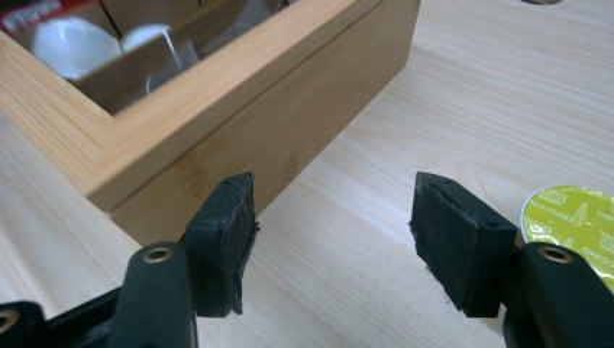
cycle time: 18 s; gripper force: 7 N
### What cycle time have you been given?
The cycle time is 18 s.

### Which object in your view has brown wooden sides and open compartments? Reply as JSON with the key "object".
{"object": "wooden box"}

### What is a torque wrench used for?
A torque wrench is used to tighten bolts or nuts to a set torque.

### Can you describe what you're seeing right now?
My two black gripper fingers are open above a pale wood-grain table, with a compartmented wooden box at the upper left and a round green-lidded capsule on the right.

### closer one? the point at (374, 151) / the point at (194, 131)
the point at (194, 131)

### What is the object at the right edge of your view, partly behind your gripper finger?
a coffee capsule with a green lid

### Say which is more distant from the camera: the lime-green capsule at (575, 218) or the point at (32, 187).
the point at (32, 187)

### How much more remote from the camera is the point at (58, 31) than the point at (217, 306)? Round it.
10 cm

